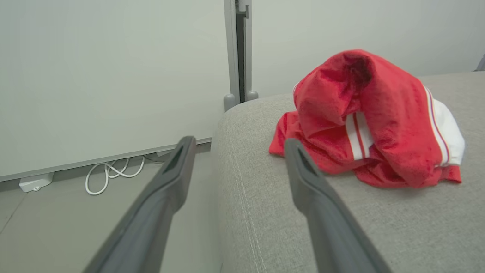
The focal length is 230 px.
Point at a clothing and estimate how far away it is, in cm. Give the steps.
Position in the image: (369, 123)
Endpoints: (359, 179), (398, 67)
Size in pixels = sqrt((398 - 359)^2 + (179 - 67)^2) = 119 px
Physical size ≈ 12.7 cm
Distance = focal length * physical size / size in pixels = 230 * 12.7 / 119 = 24.5 cm
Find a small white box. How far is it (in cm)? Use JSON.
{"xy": [33, 183], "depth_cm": 74.8}
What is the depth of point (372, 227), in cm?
21.7
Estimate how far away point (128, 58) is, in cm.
61.2
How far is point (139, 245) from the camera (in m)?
0.060
